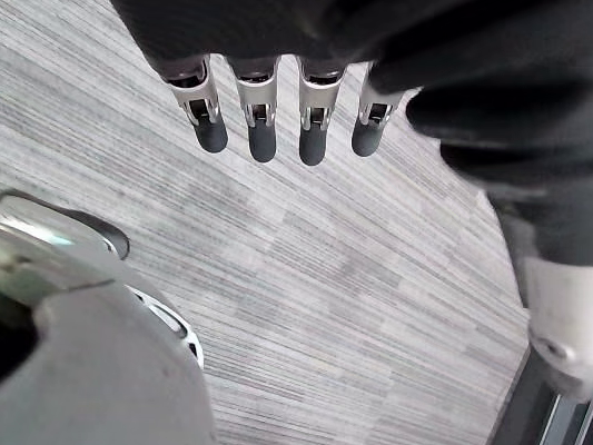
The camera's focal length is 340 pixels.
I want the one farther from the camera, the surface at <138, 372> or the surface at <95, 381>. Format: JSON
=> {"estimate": "surface at <138, 372>"}
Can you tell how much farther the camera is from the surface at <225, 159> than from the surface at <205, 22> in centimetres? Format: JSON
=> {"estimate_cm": 54.1}
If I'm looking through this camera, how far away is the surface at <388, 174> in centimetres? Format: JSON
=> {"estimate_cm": 77.5}
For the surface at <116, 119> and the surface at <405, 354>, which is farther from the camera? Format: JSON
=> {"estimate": "surface at <405, 354>"}
